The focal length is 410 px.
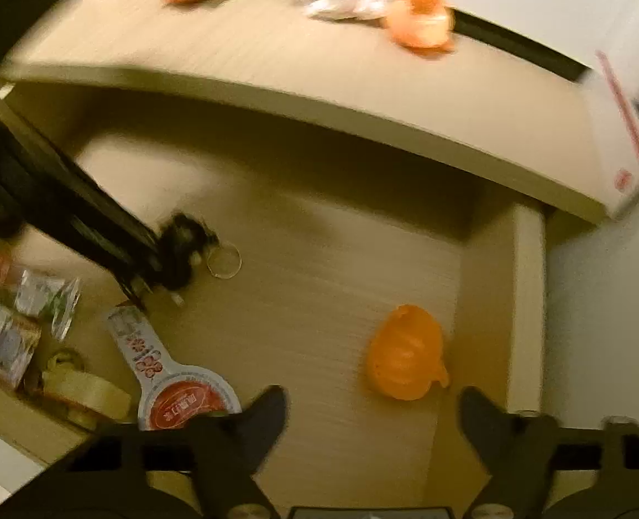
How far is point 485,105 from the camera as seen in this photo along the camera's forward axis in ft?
0.679

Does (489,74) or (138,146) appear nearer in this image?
(489,74)

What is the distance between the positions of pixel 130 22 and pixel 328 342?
261 mm

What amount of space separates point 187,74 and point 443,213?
218 millimetres

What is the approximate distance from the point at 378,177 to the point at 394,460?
8.52 inches

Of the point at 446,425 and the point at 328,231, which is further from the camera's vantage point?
the point at 328,231

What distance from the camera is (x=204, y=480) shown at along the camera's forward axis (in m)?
0.063

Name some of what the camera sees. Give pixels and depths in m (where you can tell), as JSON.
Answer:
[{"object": "red-and-white label", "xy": [166, 393]}, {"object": "white box", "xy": [614, 6], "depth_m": 0.193}, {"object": "orange toy", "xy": [406, 359], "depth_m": 0.220}]

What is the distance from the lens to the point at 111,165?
0.311 meters

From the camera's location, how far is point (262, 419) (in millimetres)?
99

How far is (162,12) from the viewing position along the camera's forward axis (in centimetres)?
23.8

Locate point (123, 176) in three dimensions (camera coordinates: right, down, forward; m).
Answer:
(-0.161, -0.070, 0.305)

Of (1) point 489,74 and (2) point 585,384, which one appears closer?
(2) point 585,384

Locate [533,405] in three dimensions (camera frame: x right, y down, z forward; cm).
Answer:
(9.5, 6.5, 15.7)

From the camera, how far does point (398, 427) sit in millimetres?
224

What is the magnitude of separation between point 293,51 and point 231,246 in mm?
135

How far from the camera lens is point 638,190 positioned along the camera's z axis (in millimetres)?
166

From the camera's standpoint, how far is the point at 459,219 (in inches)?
12.43
